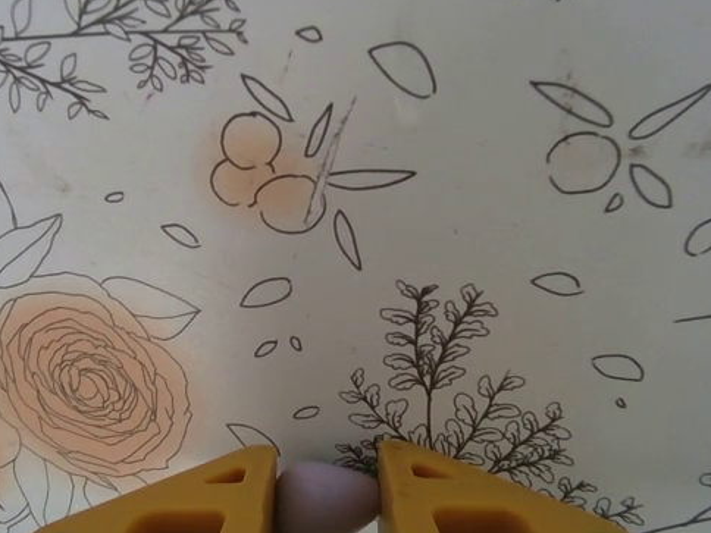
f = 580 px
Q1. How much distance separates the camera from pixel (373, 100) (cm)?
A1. 7.1

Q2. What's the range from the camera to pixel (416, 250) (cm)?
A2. 7.8

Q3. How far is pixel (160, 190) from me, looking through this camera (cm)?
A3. 8.0

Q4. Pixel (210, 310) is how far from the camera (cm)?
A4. 8.7

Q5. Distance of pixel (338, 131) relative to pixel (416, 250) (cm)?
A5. 1.9

